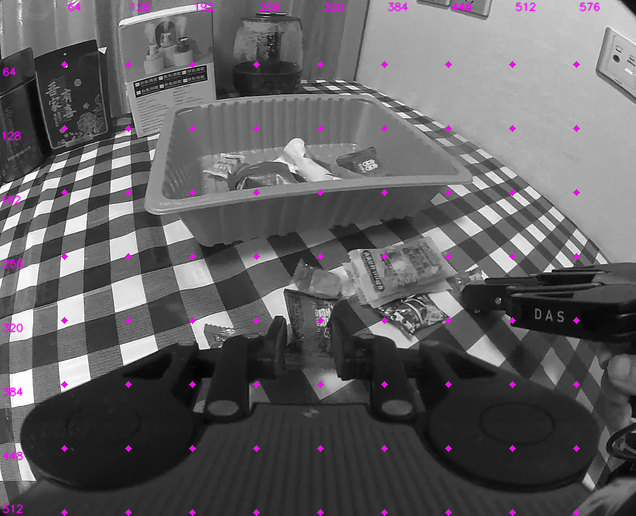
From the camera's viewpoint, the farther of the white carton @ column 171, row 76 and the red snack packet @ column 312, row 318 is the white carton.
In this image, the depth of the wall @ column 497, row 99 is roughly 0.396 m.
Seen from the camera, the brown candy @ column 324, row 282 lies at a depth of 0.211 m.
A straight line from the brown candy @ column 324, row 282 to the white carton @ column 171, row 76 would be 0.364 m long.
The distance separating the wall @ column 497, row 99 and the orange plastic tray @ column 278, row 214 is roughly 0.460 m.
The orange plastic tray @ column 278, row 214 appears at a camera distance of 0.225 m.
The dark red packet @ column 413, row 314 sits 0.193 m from the camera.
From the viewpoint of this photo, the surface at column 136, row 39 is 0.268 m away.
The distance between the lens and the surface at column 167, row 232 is 0.247 m.
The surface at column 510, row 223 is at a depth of 0.312 m.
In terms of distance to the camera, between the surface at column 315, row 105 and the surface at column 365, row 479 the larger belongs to the surface at column 315, row 105.
